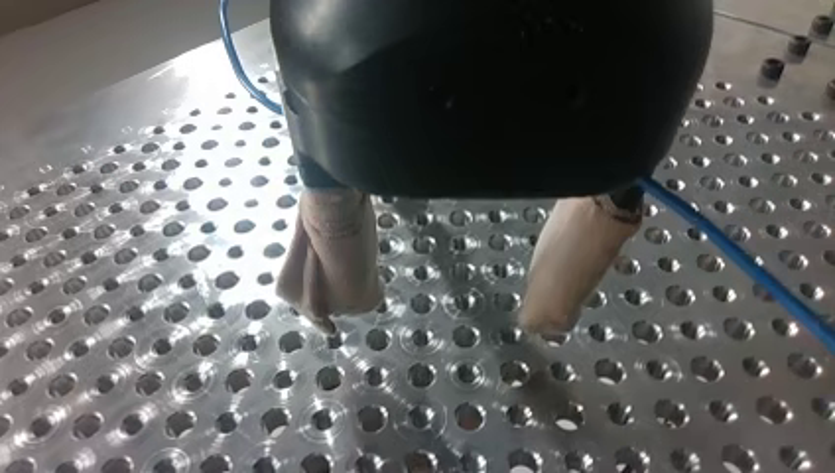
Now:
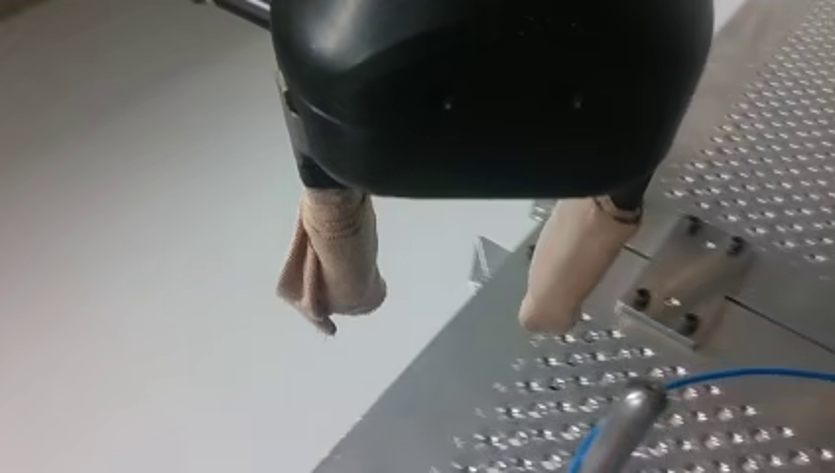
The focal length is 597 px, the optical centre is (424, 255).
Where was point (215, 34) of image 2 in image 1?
out of view
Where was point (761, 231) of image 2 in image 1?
out of view
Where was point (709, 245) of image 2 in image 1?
out of view
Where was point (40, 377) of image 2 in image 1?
out of view
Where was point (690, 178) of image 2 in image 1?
out of view
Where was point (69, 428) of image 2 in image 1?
out of view
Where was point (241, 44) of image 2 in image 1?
out of view
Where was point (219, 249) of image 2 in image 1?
out of view
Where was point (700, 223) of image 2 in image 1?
out of view
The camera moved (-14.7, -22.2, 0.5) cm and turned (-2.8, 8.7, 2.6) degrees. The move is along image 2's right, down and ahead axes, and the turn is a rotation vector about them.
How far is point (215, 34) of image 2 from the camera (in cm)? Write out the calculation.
Match in image 1: out of view, so can't triangulate
Estimated depth: about 60.3 cm
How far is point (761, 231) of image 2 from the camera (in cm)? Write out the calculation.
Match in image 1: out of view, so can't triangulate
Estimated depth: about 41.8 cm
